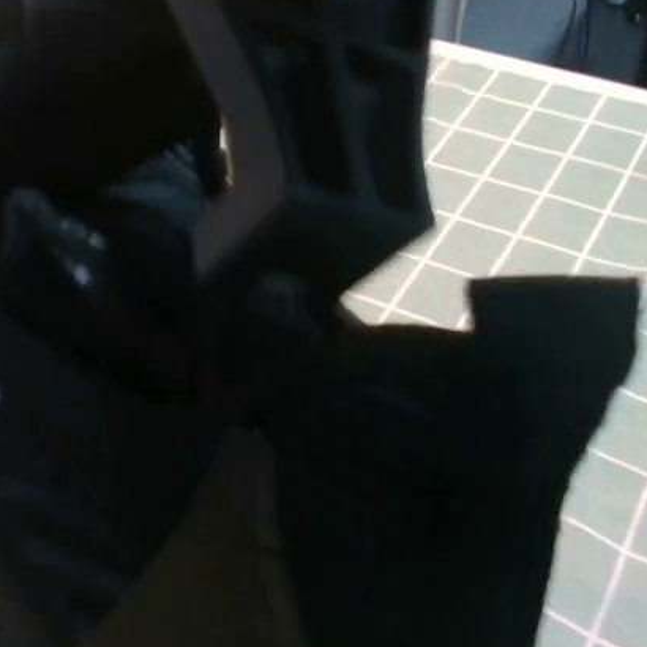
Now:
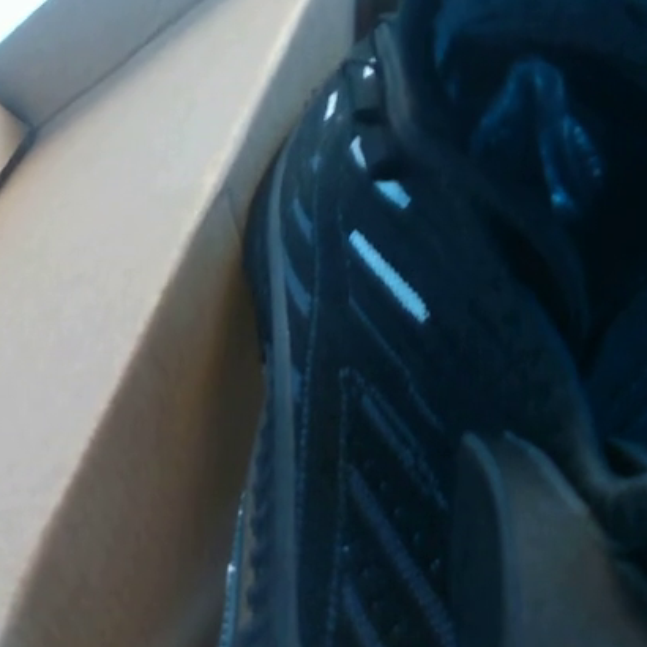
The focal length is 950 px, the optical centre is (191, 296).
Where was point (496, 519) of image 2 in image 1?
on the gripper
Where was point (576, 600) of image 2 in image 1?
on the gripper
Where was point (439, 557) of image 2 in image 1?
on the gripper
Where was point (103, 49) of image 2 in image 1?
out of view
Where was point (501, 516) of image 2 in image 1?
on the gripper
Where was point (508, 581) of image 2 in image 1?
on the gripper
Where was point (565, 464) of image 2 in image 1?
on the gripper
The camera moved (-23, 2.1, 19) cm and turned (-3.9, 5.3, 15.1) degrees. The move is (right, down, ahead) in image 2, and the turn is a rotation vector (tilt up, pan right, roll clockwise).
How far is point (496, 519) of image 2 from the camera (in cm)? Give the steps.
Same point in image 1: it moves with the camera, so can't triangulate
Depth by eye ≈ 8.9 cm
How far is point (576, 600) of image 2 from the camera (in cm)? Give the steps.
Same point in image 1: it moves with the camera, so can't triangulate
Depth by eye ≈ 7.2 cm
